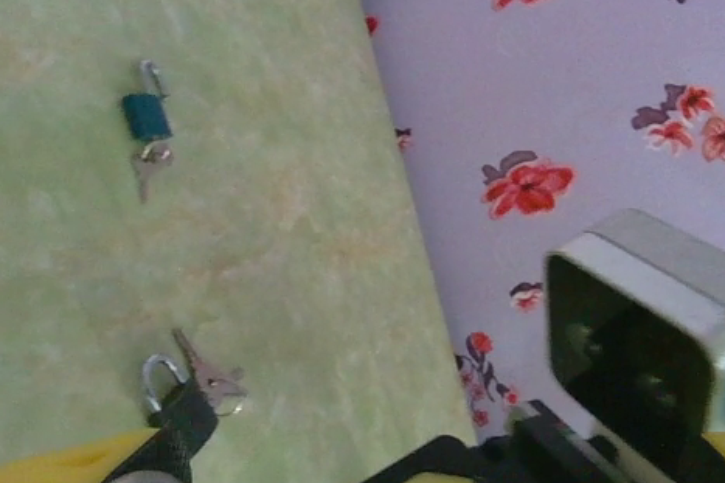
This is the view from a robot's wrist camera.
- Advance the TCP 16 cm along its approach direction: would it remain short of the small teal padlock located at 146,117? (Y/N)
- Y
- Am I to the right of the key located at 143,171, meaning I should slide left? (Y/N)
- Y
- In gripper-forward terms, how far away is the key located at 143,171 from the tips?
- 9 in
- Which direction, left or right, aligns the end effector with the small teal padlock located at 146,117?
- Left
